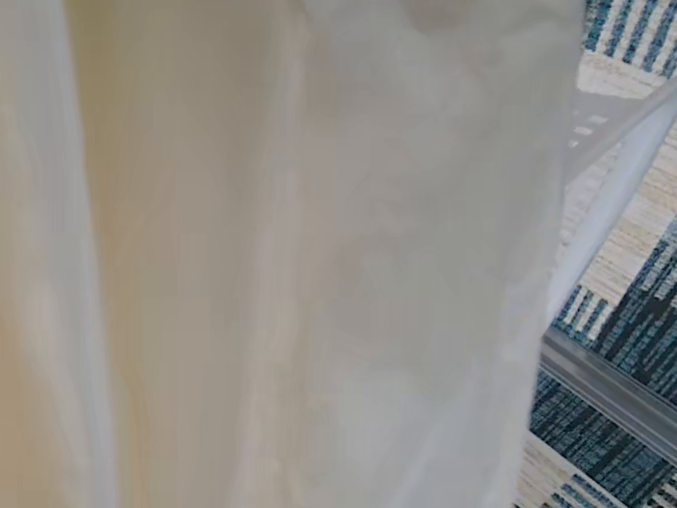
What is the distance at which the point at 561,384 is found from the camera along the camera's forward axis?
2.990 feet

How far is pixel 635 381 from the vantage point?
88.7 centimetres

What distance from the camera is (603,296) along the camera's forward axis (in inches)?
32.95

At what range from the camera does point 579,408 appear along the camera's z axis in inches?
35.50

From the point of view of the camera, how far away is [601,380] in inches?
35.26
